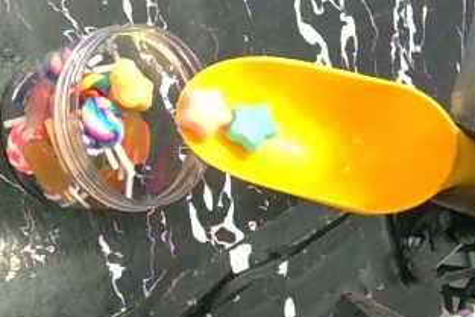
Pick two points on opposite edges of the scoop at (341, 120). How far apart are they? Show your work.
Physical span ≈ 5.9 cm
Edge pixels: (322, 202), (352, 73)
Apparent span = sqrt((352 - 322)^2 + (202 - 73)^2) = 132 px
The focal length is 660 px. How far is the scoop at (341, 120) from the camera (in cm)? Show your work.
Depth = focal length * physical span / apparent span = 660 * 5.9 / 132 = 29.5 cm
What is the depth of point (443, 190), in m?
0.281
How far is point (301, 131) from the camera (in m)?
0.306
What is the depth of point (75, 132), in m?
0.273
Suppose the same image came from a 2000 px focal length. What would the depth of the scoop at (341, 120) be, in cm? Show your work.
Depth = focal length * physical span / apparent span = 2000 * 5.9 / 132 = 89.4 cm
